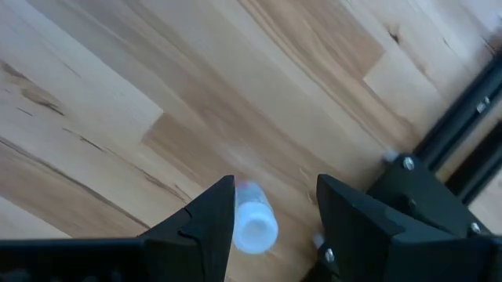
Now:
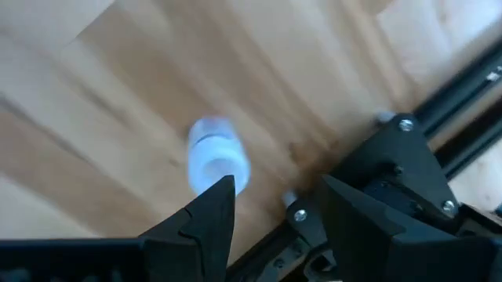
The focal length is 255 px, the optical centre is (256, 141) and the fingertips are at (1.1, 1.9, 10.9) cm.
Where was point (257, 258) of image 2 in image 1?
out of view
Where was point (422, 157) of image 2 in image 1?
[432, 188]
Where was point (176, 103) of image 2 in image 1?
[215, 175]
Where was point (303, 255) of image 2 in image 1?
out of view
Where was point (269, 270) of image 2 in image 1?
out of view
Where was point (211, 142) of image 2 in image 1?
[245, 207]
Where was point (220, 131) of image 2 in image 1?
[251, 195]
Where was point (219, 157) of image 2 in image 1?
[253, 219]
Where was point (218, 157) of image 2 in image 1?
[253, 219]
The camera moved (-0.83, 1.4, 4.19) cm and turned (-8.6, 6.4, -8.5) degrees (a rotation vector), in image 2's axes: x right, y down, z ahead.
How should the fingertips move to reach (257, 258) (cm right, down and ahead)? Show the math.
Same point in image 1: out of view, so can't triangulate
Depth by eye ~ 22.2 cm
Right of the camera = (x - centre x) * depth / focal length = (257 - 256) * 22.2 / 255 = 0.1 cm
Down from the camera = (y - centre y) * depth / focal length = (258 - 141) * 22.2 / 255 = 10.2 cm
From the fingertips = (right, down, depth) - fingertips = (0.1, 10.2, 22.2) - (1.1, 1.9, 10.9) = (-1.0, 8.3, 11.3) cm
If I closed now, would that point be between the fingertips? no
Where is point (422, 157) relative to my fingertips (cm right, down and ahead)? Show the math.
Same point in image 1: (432, 188)
Lens distortion: small
Without the rotation = (432, 188) rotated by (8.6, -6.4, 8.5) degrees = (384, 169)
Shift in x = 384 - 422 = -38 px
Pixels from centre = 384 - 256 = 128 px
Depth = (focal length * move right - pixels from centre * move ahead) / shift = (255 * (-0.83) - 128 * 4.19) / (-38) = (-211.65 - 536.32) / (-38) = -747.97 / (-38) = 19.7 cm
Right of the camera = (x - centre x) * depth / focal length = (422 - 256) * 19.7 / 255 = 12.8 cm
Down from the camera = (y - centre y) * depth / focal length = (157 - 141) * 19.7 / 255 = 1.2 cm
From the fingertips = (right, down, depth) - fingertips = (12.8, 1.2, 19.7) - (1.1, 1.9, 10.9) = (11.7, -0.7, 8.8) cm
If I closed now, would that point be between the fingertips? no
